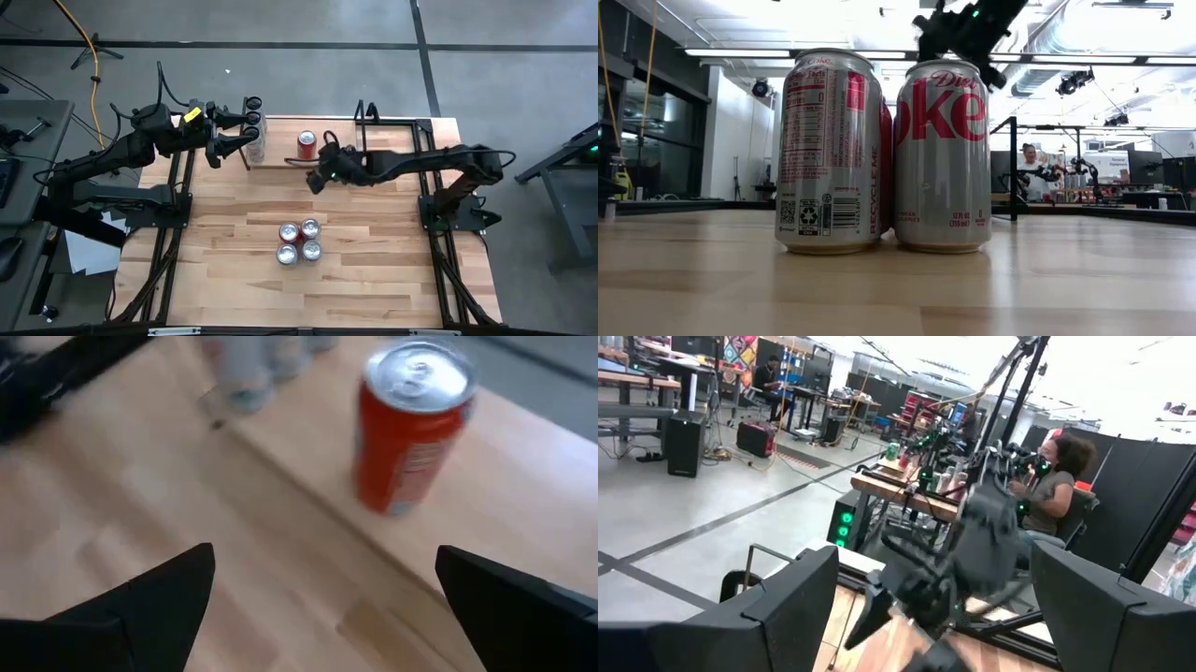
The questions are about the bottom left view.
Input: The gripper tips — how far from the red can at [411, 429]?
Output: 88 millimeters
